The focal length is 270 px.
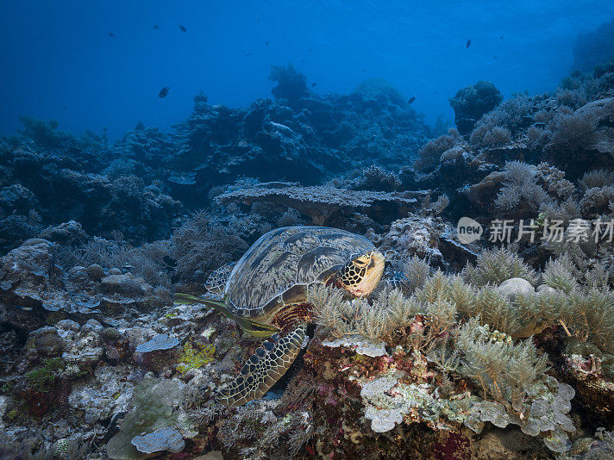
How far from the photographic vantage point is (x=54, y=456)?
2.79m

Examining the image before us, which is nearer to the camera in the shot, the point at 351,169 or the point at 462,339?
the point at 462,339

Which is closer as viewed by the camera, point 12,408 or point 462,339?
point 462,339

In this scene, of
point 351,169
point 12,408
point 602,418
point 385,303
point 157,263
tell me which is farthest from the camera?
point 351,169

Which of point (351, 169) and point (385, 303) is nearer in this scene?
point (385, 303)

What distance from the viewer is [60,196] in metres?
10.5

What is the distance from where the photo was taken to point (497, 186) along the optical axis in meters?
5.69

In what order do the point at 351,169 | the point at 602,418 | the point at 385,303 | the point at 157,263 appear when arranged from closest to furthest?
the point at 602,418 < the point at 385,303 < the point at 157,263 < the point at 351,169

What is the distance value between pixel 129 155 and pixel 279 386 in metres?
18.3

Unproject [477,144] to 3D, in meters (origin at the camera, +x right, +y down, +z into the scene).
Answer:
(5.79, -2.93, 9.11)

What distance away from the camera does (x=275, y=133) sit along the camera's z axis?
45.2 ft

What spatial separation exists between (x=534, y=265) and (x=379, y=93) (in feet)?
85.8

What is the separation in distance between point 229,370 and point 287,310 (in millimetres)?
1101

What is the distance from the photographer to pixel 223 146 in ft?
47.1

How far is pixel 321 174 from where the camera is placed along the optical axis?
50.0ft

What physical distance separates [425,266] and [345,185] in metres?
7.77

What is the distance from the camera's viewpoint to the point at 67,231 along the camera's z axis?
799 centimetres

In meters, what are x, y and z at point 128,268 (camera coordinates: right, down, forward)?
(-4.55, 0.97, 6.70)

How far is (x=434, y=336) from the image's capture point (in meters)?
2.09

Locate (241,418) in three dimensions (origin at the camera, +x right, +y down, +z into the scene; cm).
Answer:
(-65, 187, 263)

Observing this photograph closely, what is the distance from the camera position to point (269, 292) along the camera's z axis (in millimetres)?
3545

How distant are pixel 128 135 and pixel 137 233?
12.5 m

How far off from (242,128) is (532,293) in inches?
607
